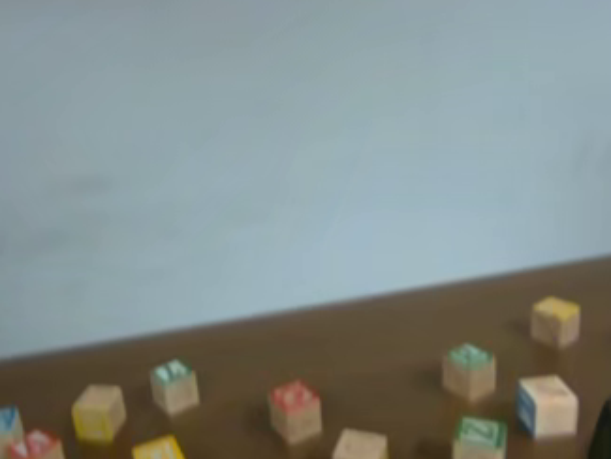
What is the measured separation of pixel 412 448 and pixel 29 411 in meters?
0.333

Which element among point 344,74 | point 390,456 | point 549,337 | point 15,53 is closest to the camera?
point 390,456

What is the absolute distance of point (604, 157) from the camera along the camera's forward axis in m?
0.741

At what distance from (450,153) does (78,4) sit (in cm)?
41.4

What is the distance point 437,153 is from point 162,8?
1.074 ft

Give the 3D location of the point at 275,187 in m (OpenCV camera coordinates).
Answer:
(-0.033, -0.045, 0.647)

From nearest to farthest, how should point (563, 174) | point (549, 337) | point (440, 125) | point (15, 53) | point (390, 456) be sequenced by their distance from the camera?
point (390, 456)
point (15, 53)
point (549, 337)
point (440, 125)
point (563, 174)

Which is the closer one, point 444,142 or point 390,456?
point 390,456

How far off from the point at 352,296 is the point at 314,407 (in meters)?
0.246

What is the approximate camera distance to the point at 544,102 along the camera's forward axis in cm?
70.1

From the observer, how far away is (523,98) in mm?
693

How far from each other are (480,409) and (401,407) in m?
0.062

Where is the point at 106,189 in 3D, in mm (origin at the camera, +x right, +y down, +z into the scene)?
(-201, -41, 600)

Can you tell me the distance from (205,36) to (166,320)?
301 mm

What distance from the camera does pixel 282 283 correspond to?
683 mm

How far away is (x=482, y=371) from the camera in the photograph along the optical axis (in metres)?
0.514

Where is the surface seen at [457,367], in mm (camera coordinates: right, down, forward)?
(125, 115, 519)

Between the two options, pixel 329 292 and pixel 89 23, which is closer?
pixel 89 23

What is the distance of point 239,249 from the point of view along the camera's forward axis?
0.657 m

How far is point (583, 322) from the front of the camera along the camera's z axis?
24.74 inches

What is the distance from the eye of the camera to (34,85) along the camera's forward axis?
554mm

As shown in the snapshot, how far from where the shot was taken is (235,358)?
0.595 meters

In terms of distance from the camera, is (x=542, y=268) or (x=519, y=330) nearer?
(x=519, y=330)
